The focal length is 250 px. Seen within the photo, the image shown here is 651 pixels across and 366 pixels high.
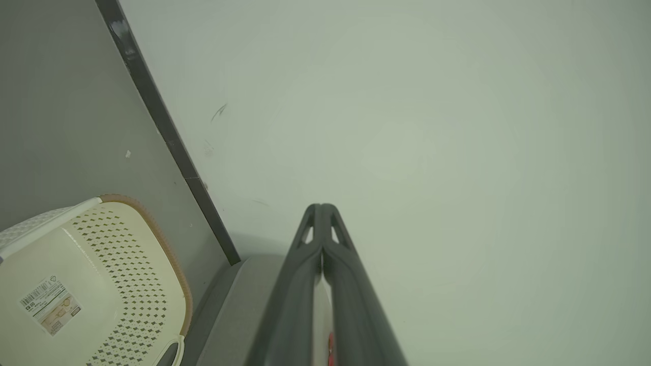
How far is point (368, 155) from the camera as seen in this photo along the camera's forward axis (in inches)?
22.40

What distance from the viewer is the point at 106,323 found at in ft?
1.40

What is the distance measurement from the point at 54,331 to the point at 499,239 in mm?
906

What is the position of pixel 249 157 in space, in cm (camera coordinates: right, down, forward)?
(-18.5, -4.6, 61.3)

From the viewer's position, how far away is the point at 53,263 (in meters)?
0.36

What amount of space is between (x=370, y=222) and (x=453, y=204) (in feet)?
0.68

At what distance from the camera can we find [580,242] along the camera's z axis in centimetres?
60.4

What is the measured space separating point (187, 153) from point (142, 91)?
165 mm

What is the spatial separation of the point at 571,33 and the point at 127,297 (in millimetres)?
898

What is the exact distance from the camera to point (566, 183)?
52.7cm

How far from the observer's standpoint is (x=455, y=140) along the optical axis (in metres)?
0.52

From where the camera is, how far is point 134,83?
53.3 cm

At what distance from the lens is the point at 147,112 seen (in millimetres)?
562

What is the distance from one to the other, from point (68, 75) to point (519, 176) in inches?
35.02

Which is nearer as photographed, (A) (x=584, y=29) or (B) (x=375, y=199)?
(A) (x=584, y=29)

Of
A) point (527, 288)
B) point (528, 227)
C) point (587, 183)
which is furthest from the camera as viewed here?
point (527, 288)

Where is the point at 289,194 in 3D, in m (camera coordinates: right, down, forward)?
(-0.094, 0.047, 0.656)

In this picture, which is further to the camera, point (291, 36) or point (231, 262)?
point (231, 262)

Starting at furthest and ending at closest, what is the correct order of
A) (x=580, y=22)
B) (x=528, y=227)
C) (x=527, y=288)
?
(x=527, y=288), (x=528, y=227), (x=580, y=22)

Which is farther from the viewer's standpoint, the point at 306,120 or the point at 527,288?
the point at 527,288

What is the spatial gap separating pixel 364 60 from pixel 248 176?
385 mm

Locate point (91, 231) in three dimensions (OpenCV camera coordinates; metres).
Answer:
(-0.383, 0.089, 0.395)

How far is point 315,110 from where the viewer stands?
1.742 feet
